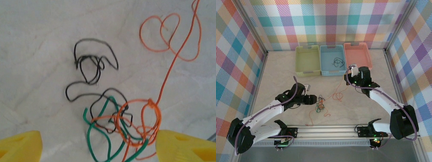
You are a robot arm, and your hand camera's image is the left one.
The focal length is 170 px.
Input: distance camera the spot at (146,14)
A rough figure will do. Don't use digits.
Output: two hundred fifty-two millimetres
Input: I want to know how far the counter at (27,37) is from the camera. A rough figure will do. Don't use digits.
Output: one hundred sixty-five millimetres
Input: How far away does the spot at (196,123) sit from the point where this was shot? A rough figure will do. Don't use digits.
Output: three hundred seven millimetres
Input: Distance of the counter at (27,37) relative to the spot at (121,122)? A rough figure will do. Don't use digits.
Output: one hundred fifty-two millimetres
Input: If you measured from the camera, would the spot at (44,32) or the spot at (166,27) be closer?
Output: the spot at (44,32)
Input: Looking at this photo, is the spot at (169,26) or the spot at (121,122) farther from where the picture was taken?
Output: the spot at (169,26)
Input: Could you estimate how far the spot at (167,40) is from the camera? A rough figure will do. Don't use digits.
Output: two hundred seventy-five millimetres
